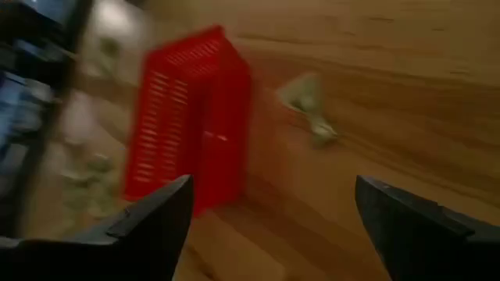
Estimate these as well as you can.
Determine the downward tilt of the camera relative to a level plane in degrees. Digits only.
53
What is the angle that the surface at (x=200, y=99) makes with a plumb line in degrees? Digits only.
86
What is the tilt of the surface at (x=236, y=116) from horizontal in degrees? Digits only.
79
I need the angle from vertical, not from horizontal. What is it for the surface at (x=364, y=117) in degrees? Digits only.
90
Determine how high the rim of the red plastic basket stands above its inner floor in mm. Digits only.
54
